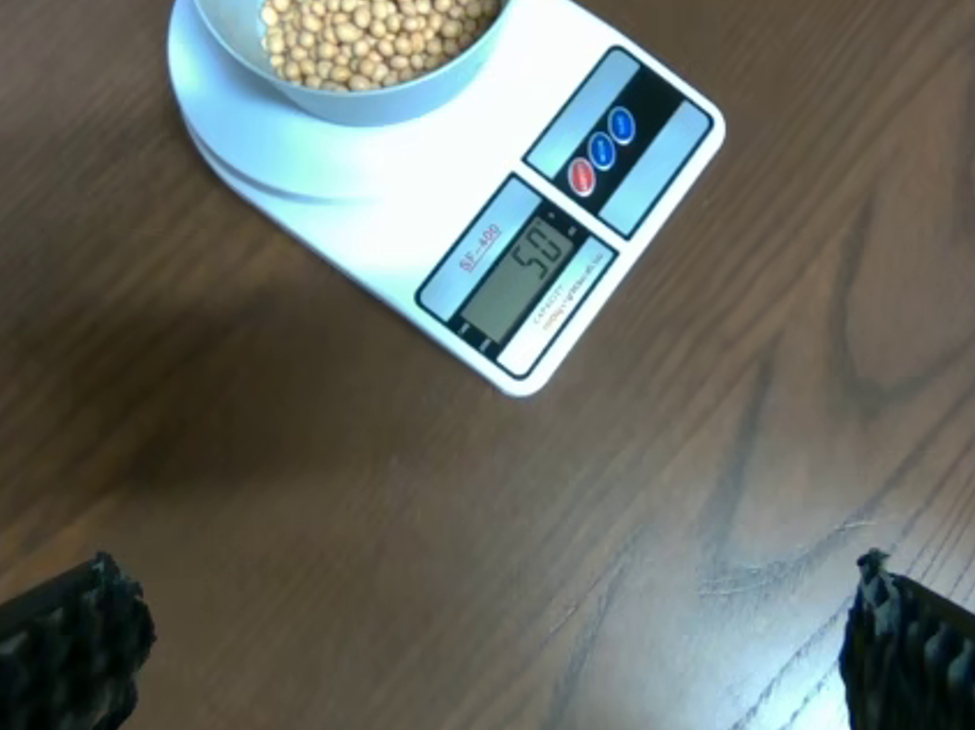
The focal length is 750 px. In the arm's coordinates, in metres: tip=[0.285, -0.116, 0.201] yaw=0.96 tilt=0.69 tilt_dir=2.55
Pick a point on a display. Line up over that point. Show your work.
Display: at (537, 255)
Going straight down, the gripper lands at: (504, 554)
Error right in the image: about 0.012 m
Error up in the image: about 0.118 m
Image right, in the arm's axes = (cos(yaw), sin(yaw)) = (cos(0.96), sin(0.96)) = (0.574, 0.819)
Image up, in the arm's axes = (-sin(yaw), cos(yaw)) = (-0.819, 0.574)
Move = error right * image right + error up * image up = 0.012 * (0.574, 0.819) + 0.118 * (-0.819, 0.574) = (-0.090, 0.078) m
Target = tip + move = (0.285, -0.116) + (-0.090, 0.078) = (0.195, -0.038) m
Length of the move = sqrt((-0.090)^2 + 0.078^2) = 0.119 m
Lined up to begin with (within 0.02 m)? 0.119 >= 0.02, so no
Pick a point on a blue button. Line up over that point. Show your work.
Blue button: at (599, 149)
Going straight down, the gripper lands at: (504, 554)
Error right in the image: about 0.038 m
Error up in the image: about 0.165 m
Image right, in the arm's axes = (cos(yaw), sin(yaw)) = (cos(0.96), sin(0.96)) = (0.574, 0.819)
Image up, in the arm's axes = (-sin(yaw), cos(yaw)) = (-0.819, 0.574)
Move = error right * image right + error up * image up = 0.038 * (0.574, 0.819) + 0.165 * (-0.819, 0.574) = (-0.113, 0.126) m
Target = tip + move = (0.285, -0.116) + (-0.113, 0.126) = (0.172, 0.010) m
Length of the move = sqrt((-0.113)^2 + 0.126^2) = 0.169 m
Lined up to begin with (within 0.02 m)? 0.169 >= 0.02, so no
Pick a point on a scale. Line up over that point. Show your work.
Scale: at (486, 209)
Going straight down, the gripper lands at: (504, 554)
Error right in the image: about -0.008 m
Error up in the image: about 0.136 m
Image right, in the arm's axes = (cos(yaw), sin(yaw)) = (cos(0.96), sin(0.96)) = (0.574, 0.819)
Image up, in the arm's axes = (-sin(yaw), cos(yaw)) = (-0.819, 0.574)
Move = error right * image right + error up * image up = -0.008 * (0.574, 0.819) + 0.136 * (-0.819, 0.574) = (-0.116, 0.072) m
Target = tip + move = (0.285, -0.116) + (-0.116, 0.072) = (0.169, -0.044) m
Length of the move = sqrt((-0.116)^2 + 0.072^2) = 0.137 m
Lined up to begin with (within 0.02 m)? 0.137 >= 0.02, so no
